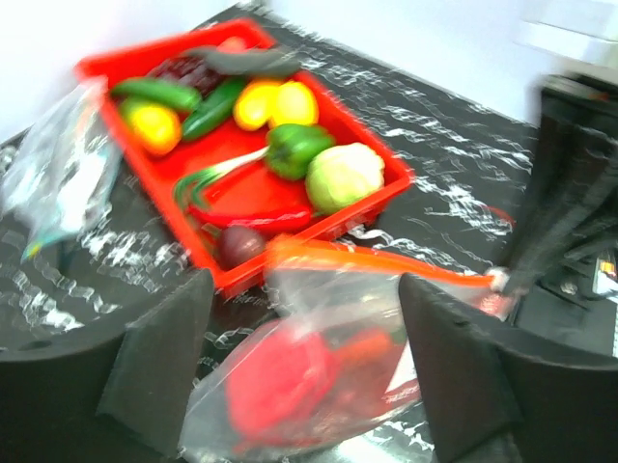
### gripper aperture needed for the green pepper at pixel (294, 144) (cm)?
8.8 cm.

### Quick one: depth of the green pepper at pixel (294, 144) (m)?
0.504 m.

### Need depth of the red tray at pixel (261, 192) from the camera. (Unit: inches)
21.4 in.

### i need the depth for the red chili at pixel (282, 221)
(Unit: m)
0.479 m.

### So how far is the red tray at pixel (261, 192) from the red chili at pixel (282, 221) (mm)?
86 mm.

